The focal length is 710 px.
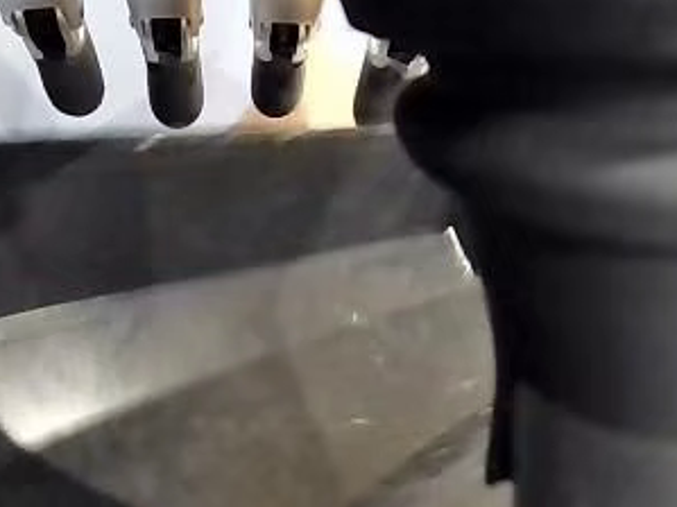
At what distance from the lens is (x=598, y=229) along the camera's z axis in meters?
0.057

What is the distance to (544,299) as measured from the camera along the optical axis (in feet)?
0.209

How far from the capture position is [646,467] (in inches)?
2.61

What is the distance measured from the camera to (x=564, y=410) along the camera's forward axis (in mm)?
68

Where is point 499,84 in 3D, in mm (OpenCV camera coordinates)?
(12, -13, 58)

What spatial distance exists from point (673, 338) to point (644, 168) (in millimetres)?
14

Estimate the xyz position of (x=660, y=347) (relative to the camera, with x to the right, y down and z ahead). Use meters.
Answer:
(0.024, 0.007, 0.061)

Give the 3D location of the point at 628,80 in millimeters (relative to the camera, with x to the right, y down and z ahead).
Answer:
(19, -12, 53)

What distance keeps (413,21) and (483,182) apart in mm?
14

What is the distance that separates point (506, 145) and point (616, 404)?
0.024m

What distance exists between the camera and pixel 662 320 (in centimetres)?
5.9

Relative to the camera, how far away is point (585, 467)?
69 mm

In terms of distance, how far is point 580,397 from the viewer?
0.066m

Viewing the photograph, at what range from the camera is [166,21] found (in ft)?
0.479

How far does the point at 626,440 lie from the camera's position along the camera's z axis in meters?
0.066
